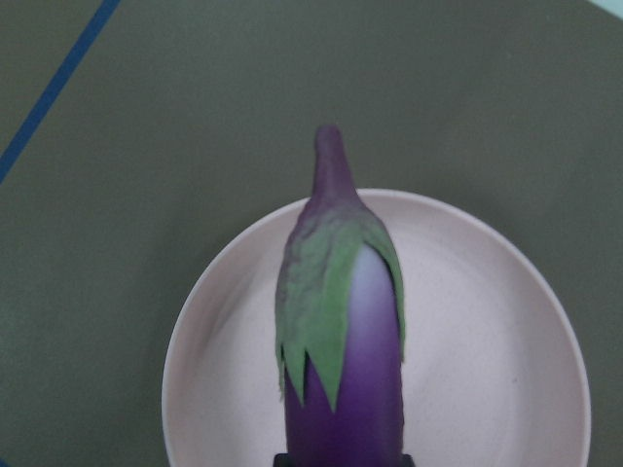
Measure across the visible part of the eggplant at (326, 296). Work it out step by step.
Physical span ≈ 3.3 cm
Endpoints: (275, 296), (402, 296)
Apparent span = 402 − 275 = 127 px
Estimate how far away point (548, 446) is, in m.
0.211
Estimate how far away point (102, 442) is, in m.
0.270
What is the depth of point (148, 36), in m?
0.276
